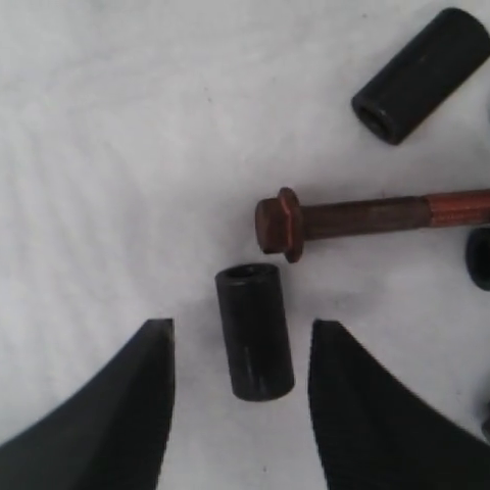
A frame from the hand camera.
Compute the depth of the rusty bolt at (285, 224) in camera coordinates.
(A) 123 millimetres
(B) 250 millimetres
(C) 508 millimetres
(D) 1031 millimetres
A
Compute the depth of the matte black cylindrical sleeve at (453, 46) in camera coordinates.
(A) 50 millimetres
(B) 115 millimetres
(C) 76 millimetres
B
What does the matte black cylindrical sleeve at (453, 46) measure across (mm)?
16 millimetres
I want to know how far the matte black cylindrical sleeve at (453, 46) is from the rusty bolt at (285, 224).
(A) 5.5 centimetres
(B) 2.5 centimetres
A
